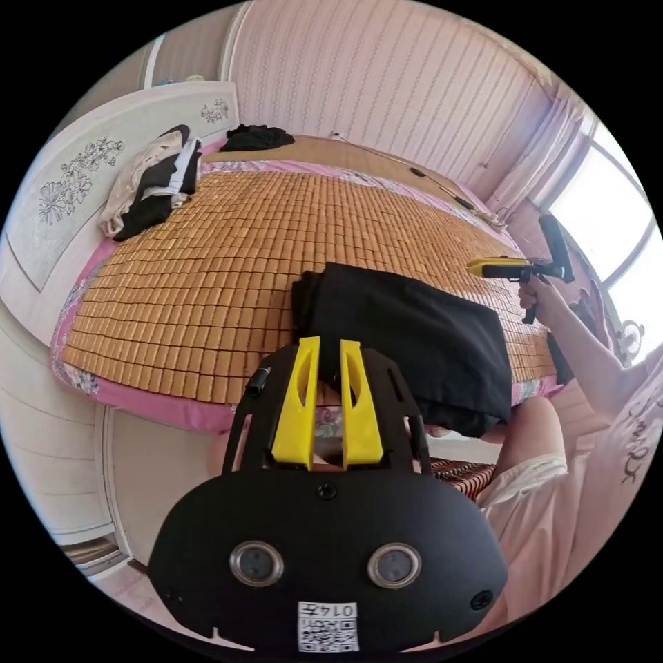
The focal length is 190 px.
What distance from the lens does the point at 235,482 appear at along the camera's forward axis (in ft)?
0.150

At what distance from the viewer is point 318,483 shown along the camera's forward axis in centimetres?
4.8

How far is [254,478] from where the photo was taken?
0.048m

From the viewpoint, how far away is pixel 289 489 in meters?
0.046

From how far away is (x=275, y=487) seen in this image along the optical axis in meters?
0.046
